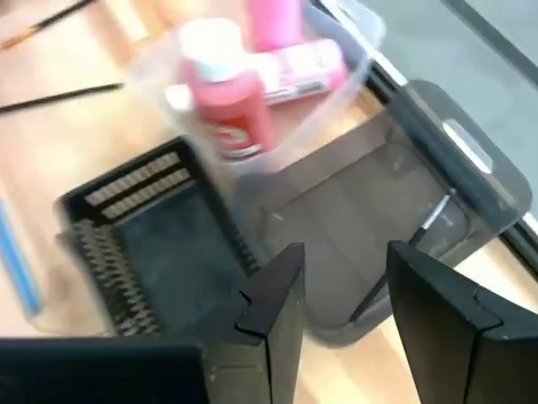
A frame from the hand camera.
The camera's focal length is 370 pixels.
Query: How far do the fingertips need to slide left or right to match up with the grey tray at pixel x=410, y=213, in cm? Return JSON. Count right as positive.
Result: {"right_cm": 7.5}
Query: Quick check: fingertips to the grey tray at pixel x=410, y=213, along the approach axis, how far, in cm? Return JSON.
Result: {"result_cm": 22.2}
